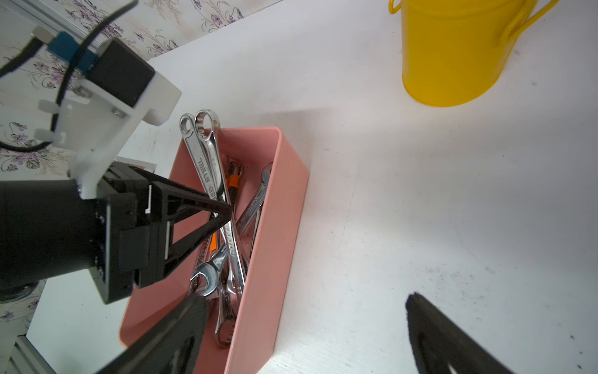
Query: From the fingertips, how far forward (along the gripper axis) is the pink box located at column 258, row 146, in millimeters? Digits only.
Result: 185
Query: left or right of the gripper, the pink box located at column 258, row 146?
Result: left
